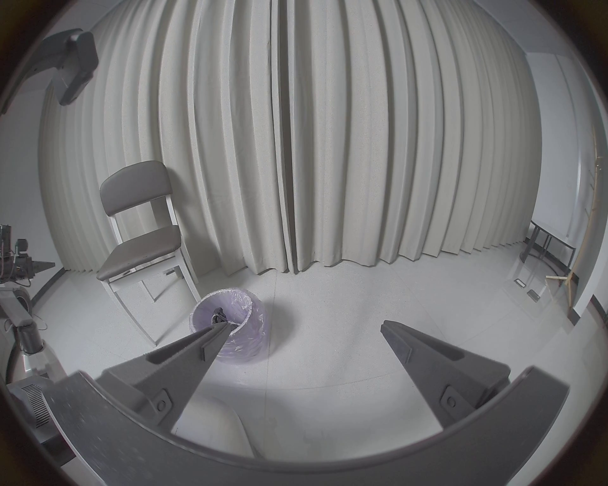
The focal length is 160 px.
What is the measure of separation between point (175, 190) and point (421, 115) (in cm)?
143.6

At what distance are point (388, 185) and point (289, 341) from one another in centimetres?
92.2

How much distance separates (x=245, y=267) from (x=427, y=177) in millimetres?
1298

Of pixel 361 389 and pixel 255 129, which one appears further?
pixel 255 129

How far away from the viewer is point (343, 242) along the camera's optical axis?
1.006 meters

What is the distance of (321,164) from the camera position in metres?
0.782

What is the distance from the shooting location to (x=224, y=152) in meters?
0.753

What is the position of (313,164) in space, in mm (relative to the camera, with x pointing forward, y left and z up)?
(796, -51, 410)

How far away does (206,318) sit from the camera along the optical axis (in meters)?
0.501

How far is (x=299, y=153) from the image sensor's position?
719mm

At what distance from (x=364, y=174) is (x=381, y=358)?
853 mm

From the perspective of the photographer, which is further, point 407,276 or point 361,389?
point 407,276

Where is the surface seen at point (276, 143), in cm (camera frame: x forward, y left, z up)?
(67.7, 12.2, 45.8)

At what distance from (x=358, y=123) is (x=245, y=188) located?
66.3 cm

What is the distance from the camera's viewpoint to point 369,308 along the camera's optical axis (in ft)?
2.465

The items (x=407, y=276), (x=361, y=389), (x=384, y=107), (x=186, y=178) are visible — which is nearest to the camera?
(x=361, y=389)

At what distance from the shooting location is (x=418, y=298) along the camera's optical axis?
755 mm

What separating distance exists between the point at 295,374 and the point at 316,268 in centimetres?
65.1

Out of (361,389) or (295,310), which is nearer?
(361,389)

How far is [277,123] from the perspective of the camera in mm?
625

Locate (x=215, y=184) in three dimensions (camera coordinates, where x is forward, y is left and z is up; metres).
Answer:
(0.786, 0.469, 0.318)

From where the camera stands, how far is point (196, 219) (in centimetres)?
89.5

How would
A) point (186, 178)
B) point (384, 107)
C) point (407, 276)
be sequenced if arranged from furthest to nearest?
point (407, 276)
point (186, 178)
point (384, 107)
